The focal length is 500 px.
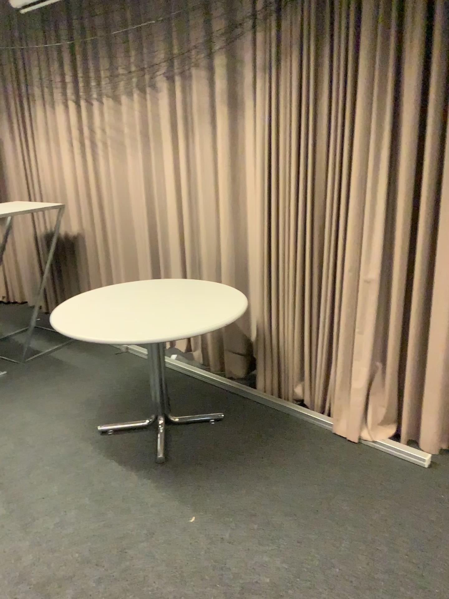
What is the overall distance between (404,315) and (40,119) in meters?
3.30

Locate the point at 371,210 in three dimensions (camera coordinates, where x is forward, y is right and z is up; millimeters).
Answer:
(2330, 695, 385)

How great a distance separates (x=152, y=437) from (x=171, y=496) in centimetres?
48

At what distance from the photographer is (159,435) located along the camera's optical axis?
2469 millimetres

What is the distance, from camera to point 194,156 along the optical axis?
9.95 feet

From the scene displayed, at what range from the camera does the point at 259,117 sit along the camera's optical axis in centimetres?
263

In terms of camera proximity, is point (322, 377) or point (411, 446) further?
point (322, 377)

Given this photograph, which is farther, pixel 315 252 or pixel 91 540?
pixel 315 252

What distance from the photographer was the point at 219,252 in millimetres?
3088

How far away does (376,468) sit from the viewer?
2.36m

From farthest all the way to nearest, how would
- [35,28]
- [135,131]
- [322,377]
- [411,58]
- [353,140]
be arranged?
1. [35,28]
2. [135,131]
3. [322,377]
4. [353,140]
5. [411,58]

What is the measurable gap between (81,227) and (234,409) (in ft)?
6.76

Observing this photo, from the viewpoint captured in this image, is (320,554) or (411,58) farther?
(411,58)

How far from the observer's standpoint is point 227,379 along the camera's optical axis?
328 centimetres

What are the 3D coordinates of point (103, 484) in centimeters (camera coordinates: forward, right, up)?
(231, -56, -89)

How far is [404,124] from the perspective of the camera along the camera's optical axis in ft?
7.05

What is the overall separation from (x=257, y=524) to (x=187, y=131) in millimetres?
2198

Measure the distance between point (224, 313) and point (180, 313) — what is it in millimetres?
215

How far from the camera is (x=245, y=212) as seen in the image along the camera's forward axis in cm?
290

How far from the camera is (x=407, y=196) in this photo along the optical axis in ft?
7.31

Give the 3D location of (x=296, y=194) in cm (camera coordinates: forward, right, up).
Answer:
(259, 38, 51)

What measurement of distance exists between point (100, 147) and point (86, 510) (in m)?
2.51

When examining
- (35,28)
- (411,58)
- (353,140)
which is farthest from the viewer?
(35,28)
